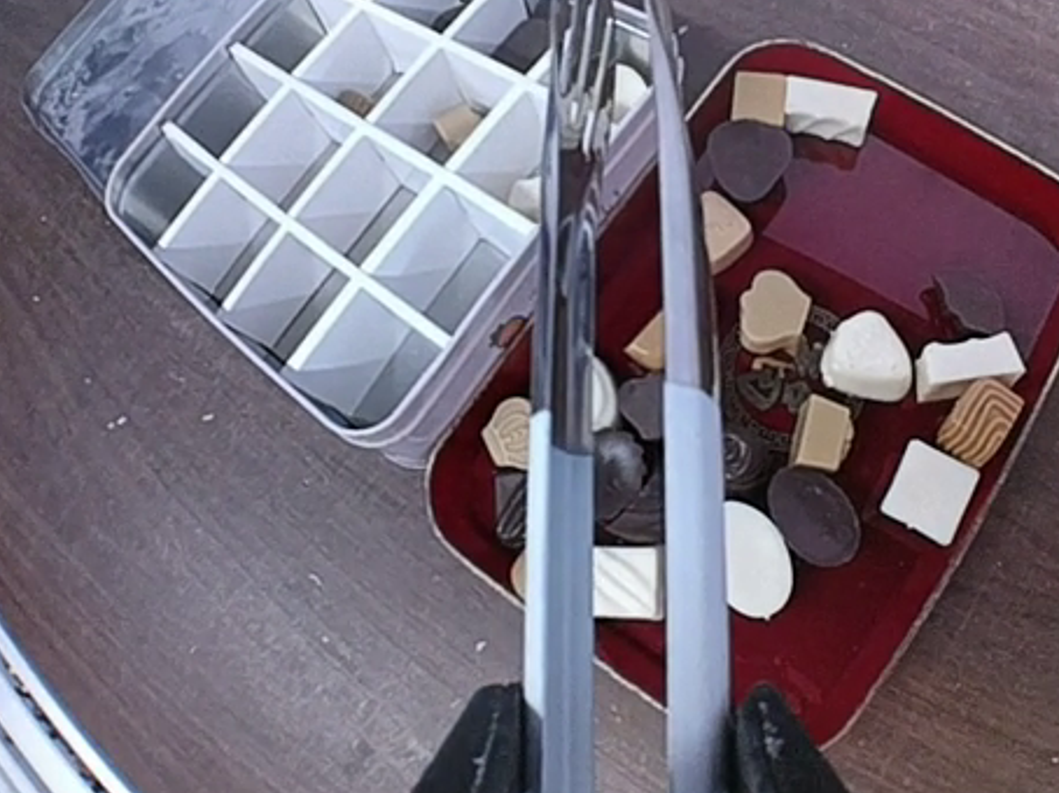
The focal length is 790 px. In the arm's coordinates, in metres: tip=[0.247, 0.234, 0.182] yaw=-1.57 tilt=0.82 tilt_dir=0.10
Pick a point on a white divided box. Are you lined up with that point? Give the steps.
White divided box: pixel (306, 89)
Where the gripper would land if it went straight down: (628, 719)
Offset right in the picture: about -0.138 m
Offset up in the picture: about 0.205 m
Picture right, in the arm's axes = (cos(yaw), sin(yaw)) = (cos(-1.57), sin(-1.57)) = (0.001, -1.000)
Picture up, in the arm's axes = (-sin(yaw), cos(yaw)) = (1.000, 0.001)
Move = offset right * picture right + offset up * picture up = -0.138 * (0.001, -1.000) + 0.205 * (1.000, 0.001) = (0.205, 0.138) m
Target = tip + move = (0.247, 0.234) + (0.205, 0.138) = (0.452, 0.372) m
Length of the move = sqrt(0.205^2 + 0.138^2) = 0.247 m
Lined up (within 0.02 m)? 0.247 >= 0.02, so no
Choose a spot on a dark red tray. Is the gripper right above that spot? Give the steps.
Dark red tray: pixel (934, 197)
Where the gripper would land if it went straight down: (628, 719)
Offset right in the picture: about 0.107 m
Offset up in the picture: about 0.166 m
Picture right, in the arm's axes = (cos(yaw), sin(yaw)) = (cos(-1.57), sin(-1.57)) = (0.001, -1.000)
Picture up, in the arm's axes = (-sin(yaw), cos(yaw)) = (1.000, 0.001)
Move = offset right * picture right + offset up * picture up = 0.107 * (0.001, -1.000) + 0.166 * (1.000, 0.001) = (0.166, -0.107) m
Target = tip + move = (0.247, 0.234) + (0.166, -0.107) = (0.413, 0.127) m
Length of the move = sqrt(0.166^2 + (-0.107)^2) = 0.197 m
Lined up (within 0.02 m)? 0.197 >= 0.02, so no
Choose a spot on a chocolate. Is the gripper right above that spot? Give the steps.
Chocolate: pixel (815, 511)
Where the gripper would land if it went straight down: (628, 719)
Offset right in the picture: about 0.044 m
Offset up in the picture: about 0.045 m
Picture right, in the arm's axes = (cos(yaw), sin(yaw)) = (cos(-1.57), sin(-1.57)) = (0.001, -1.000)
Picture up, in the arm's axes = (-sin(yaw), cos(yaw)) = (1.000, 0.001)
Move = offset right * picture right + offset up * picture up = 0.044 * (0.001, -1.000) + 0.045 * (1.000, 0.001) = (0.045, -0.044) m
Target = tip + move = (0.247, 0.234) + (0.045, -0.044) = (0.292, 0.190) m
Length of the move = sqrt(0.045^2 + (-0.044)^2) = 0.063 m
Lined up (within 0.02 m)? 0.063 >= 0.02, so no
